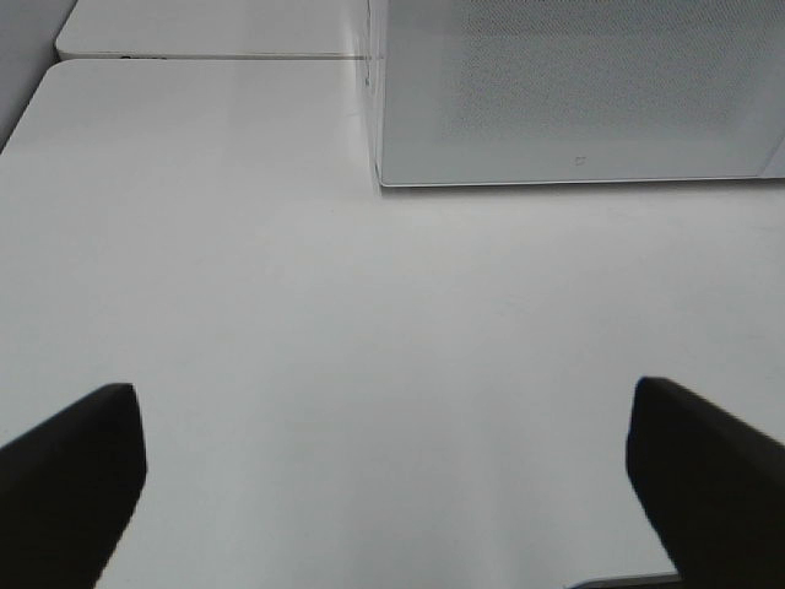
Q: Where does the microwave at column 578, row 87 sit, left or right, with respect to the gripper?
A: Measured against the claw, the microwave at column 578, row 87 lies right.
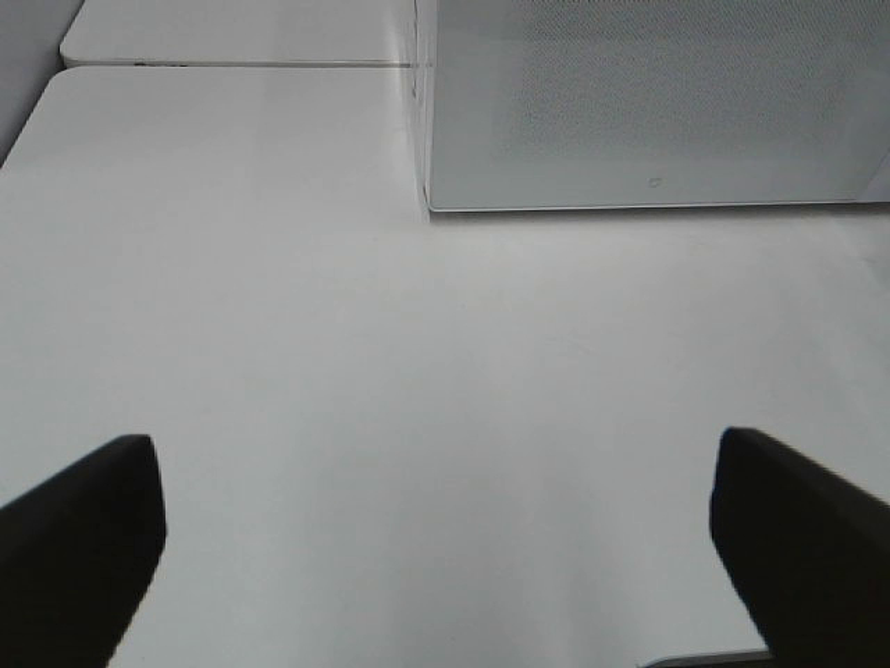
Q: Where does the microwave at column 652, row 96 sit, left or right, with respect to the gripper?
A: Measured against the claw, the microwave at column 652, row 96 lies right.
